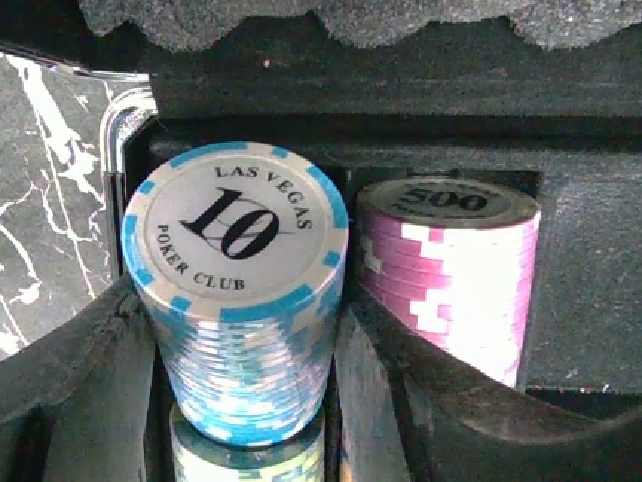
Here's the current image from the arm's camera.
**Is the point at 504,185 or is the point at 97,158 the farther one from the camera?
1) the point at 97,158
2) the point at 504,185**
1) the point at 97,158

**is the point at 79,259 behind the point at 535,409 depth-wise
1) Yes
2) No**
1) Yes

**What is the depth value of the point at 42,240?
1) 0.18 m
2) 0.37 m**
1) 0.18 m

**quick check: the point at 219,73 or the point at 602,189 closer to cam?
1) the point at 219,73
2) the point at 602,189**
1) the point at 219,73

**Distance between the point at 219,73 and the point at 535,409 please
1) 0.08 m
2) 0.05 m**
1) 0.08 m

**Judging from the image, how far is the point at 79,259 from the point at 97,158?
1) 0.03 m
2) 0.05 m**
1) 0.03 m

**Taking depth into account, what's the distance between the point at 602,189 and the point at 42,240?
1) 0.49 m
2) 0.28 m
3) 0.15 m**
3) 0.15 m

